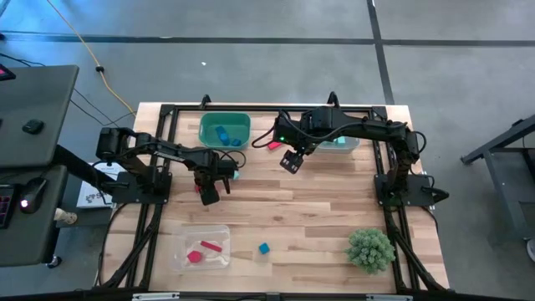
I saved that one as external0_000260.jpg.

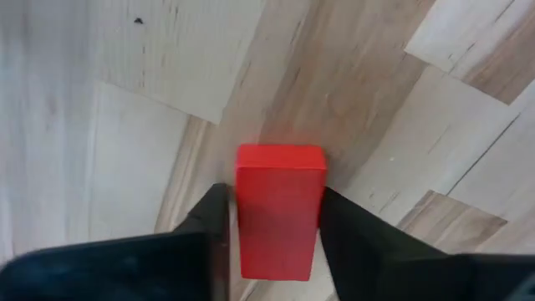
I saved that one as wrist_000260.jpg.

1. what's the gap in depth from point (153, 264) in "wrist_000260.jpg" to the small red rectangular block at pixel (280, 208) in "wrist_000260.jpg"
5.4 centimetres
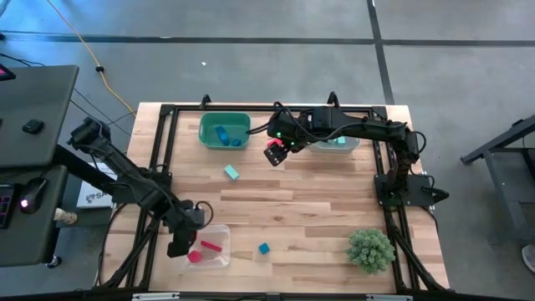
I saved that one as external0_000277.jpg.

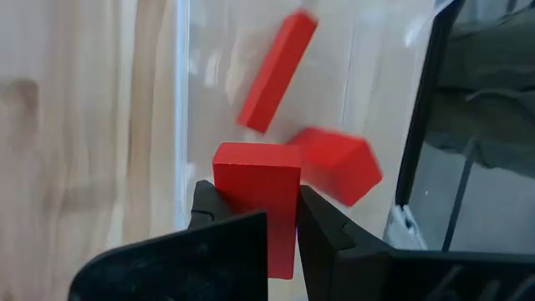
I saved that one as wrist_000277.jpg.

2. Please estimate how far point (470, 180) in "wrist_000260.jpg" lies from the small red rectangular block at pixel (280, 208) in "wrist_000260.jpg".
7.8 centimetres
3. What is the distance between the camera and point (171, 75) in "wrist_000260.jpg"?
8.7 centimetres
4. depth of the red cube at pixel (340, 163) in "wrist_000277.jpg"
14.8 centimetres
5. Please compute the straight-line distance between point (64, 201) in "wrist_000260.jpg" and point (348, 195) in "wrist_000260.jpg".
12.1 centimetres
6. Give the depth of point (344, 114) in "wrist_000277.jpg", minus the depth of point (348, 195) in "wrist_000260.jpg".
10.8 centimetres
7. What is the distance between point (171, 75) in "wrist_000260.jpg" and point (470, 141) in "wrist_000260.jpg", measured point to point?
10.8 centimetres
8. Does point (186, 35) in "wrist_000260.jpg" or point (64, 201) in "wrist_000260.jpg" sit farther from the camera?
point (64, 201) in "wrist_000260.jpg"
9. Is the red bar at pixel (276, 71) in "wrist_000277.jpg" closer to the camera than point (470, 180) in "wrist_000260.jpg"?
no
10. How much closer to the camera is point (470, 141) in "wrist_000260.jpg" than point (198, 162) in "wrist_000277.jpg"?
8.6 centimetres
